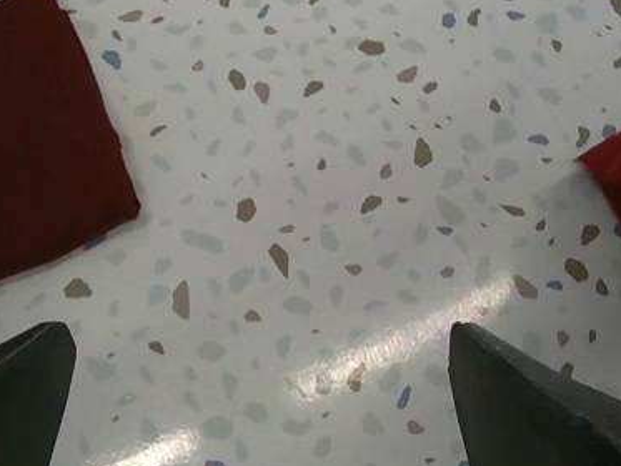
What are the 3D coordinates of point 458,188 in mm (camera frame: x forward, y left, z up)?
(486, -110, 33)

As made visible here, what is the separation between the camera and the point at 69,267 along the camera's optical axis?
0.46m

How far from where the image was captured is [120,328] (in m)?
0.44

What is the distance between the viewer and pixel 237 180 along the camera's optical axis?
48.3 centimetres

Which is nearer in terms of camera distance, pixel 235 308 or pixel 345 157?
pixel 235 308

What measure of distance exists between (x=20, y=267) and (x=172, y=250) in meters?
0.10

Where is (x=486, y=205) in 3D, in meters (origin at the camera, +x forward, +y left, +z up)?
(0.482, -0.130, 0.020)

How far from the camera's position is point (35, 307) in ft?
1.46

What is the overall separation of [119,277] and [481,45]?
0.34 meters

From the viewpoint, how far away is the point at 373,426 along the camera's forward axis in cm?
42.3

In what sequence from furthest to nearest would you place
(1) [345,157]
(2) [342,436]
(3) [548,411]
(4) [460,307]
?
(1) [345,157], (4) [460,307], (2) [342,436], (3) [548,411]

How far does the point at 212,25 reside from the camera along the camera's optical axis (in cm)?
53.3

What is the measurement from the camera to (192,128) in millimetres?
497

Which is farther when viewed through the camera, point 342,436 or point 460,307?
point 460,307

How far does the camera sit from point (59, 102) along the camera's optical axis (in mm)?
481

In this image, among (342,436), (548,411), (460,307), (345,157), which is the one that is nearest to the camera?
(548,411)

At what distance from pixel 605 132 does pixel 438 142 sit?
13.1 cm

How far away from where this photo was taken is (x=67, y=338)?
0.15 metres

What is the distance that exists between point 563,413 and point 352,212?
1.269 ft

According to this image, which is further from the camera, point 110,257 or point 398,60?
point 398,60

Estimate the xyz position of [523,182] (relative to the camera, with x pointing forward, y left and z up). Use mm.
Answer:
(490, -159, 38)

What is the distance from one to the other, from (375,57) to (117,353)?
0.30m

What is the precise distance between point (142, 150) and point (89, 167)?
0.05 metres
